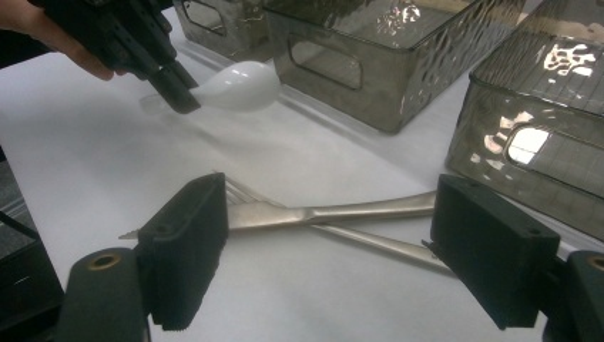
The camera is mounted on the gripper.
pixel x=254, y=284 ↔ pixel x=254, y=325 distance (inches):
0.9
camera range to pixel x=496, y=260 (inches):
3.0
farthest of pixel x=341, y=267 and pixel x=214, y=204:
pixel x=341, y=267
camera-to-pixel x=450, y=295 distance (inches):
6.7
